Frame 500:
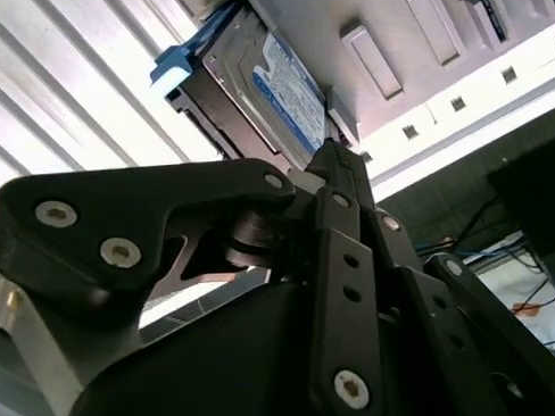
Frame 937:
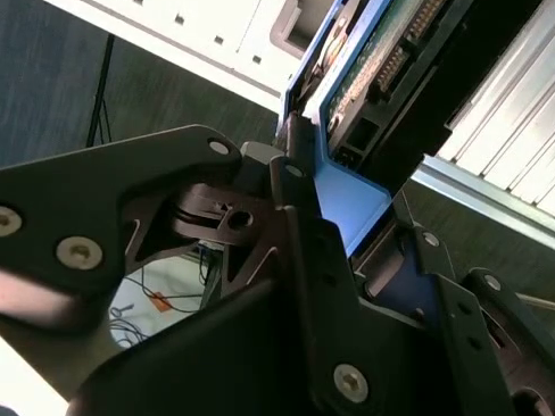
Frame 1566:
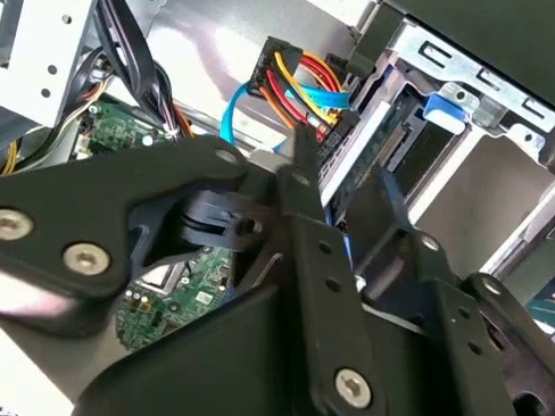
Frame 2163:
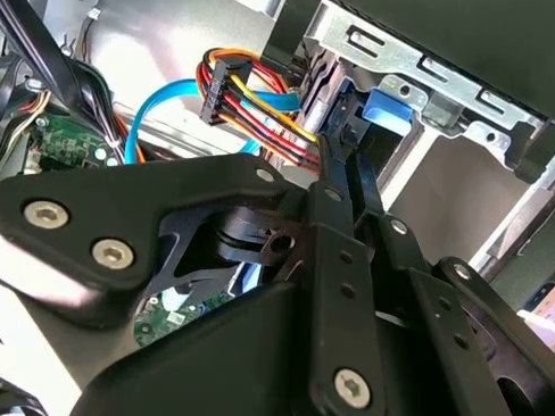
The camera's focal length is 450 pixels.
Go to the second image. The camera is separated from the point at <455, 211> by 1.461 m.
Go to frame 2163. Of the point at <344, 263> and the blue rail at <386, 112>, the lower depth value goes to the point at <344, 263>.
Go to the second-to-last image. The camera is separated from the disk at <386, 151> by 0.195 m.
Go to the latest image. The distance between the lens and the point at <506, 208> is 0.168 m.
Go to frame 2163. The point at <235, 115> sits 0.157 m from the camera.
